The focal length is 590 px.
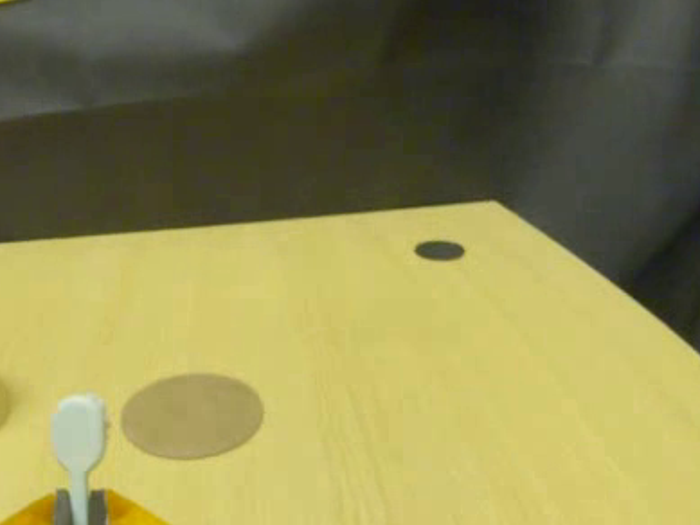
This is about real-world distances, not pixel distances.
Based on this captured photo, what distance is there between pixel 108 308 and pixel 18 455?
0.748 feet

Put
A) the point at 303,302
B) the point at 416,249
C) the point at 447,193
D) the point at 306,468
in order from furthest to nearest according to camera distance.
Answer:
the point at 447,193, the point at 416,249, the point at 303,302, the point at 306,468

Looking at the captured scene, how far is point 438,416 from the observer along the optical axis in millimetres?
376

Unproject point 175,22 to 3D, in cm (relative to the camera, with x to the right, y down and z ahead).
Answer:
(-18.6, -32.7, 61.4)

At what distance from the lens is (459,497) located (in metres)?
0.30

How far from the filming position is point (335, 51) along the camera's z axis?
651mm

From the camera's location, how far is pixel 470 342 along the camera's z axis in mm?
461

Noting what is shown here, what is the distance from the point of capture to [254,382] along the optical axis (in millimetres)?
411

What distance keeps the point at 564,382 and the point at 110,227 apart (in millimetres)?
589

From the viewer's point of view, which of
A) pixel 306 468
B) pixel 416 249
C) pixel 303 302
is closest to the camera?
pixel 306 468

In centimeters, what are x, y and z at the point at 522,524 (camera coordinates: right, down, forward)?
(11.4, 15.6, 28.2)

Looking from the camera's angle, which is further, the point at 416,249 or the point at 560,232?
the point at 560,232

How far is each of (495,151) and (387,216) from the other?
0.18 metres

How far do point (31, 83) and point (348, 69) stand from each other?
0.40 metres

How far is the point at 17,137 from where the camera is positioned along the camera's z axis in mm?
624

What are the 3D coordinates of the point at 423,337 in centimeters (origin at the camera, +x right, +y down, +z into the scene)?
(6.4, 6.7, 47.3)

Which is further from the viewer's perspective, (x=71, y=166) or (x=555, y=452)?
(x=71, y=166)

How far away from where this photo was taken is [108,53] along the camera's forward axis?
2.003 feet

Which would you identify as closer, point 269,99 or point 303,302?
point 303,302

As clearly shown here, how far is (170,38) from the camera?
2.022 feet

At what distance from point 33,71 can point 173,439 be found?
55.3cm

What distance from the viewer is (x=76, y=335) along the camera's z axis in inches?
18.07

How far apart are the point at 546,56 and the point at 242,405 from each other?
1.947 feet
